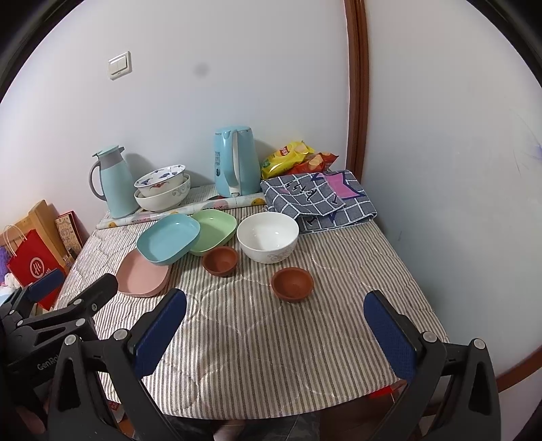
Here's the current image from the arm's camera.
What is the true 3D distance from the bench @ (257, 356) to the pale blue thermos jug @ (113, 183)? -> 64.8 centimeters or so.
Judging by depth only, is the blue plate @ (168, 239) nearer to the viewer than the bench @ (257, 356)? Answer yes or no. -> No
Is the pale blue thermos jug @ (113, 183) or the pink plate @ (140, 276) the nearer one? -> The pink plate is nearer.
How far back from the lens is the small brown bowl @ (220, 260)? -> 41.5 centimeters or so.
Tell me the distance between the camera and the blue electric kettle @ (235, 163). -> 53.9 centimeters, roughly.
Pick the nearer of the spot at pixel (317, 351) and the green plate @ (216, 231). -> The nearer one is the spot at pixel (317, 351).
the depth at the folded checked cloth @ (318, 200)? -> It's 52.5 centimeters away.
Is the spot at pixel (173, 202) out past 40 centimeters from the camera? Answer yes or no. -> Yes
